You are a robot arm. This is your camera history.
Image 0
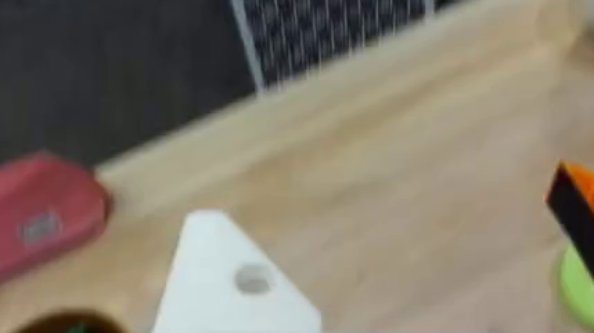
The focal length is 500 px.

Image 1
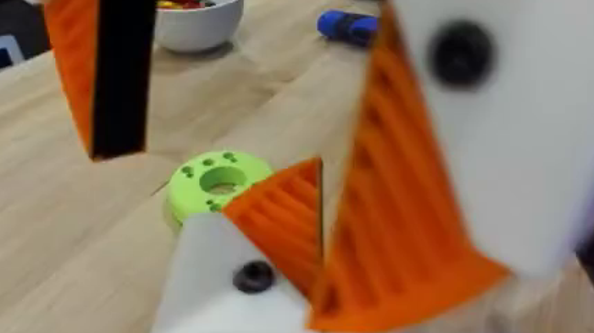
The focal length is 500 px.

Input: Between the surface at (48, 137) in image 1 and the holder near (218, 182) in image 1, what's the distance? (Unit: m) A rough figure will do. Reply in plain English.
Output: It's about 0.2 m.
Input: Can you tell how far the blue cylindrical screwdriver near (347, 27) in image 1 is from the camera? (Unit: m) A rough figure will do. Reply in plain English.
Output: That's 0.7 m.
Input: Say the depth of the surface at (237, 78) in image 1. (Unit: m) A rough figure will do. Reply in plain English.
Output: It's 0.6 m away.
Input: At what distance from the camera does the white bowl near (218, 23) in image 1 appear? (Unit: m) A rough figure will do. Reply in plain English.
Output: It's roughly 0.6 m from the lens.
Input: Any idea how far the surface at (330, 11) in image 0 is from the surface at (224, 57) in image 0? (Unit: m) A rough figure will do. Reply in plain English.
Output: That's roughly 0.7 m.
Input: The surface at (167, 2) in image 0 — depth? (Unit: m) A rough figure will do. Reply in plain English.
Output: It's 2.4 m away.
